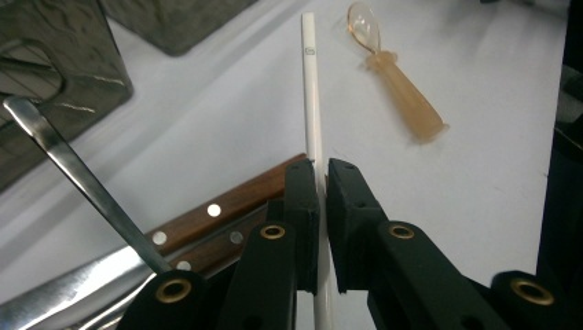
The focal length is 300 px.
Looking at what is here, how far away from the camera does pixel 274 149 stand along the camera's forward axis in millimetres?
180

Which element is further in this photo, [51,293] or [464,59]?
[464,59]

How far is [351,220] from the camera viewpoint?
7.6 centimetres

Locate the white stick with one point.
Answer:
(312, 109)

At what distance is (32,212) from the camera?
142 mm

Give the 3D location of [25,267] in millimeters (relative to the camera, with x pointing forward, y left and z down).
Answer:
(130, 117, 45)

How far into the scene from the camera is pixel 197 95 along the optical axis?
0.629 ft

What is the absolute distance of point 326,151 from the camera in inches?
7.32

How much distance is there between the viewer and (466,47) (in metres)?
0.266

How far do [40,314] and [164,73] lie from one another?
14.5 cm

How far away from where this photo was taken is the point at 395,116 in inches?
8.26

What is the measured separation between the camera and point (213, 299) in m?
0.060

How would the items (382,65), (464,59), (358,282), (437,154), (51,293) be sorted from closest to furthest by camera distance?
(358,282) → (51,293) → (437,154) → (382,65) → (464,59)

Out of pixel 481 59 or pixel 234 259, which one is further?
pixel 481 59

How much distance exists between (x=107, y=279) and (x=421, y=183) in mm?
175

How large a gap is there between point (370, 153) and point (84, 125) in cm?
16.8

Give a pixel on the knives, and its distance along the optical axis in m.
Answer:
[220, 212], 0.146 m

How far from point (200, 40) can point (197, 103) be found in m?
0.057

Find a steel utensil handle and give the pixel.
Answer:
(76, 180)

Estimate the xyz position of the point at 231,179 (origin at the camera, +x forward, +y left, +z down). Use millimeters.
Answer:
(166, 33, 8)
